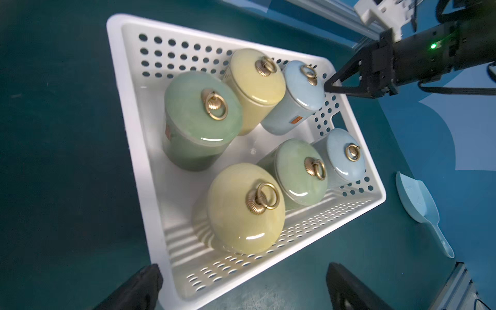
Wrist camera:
The location of the white basket at pixel column 202, row 271: how do I move the yellow canister at pixel column 254, row 76 there, using the camera's left/right, up/down and forward/back? (in mm) Positive means right and up and forward.
=> (-55, -200, -21)
Which way do you shift the gripper sideways to widen the gap between it and the pale blue tea canister at pixel column 300, row 103?
=> left
Should the pale blue tea canister at pixel column 300, row 103 go down or up in the frame in order to reach the white basket at pixel column 202, row 271?
=> down
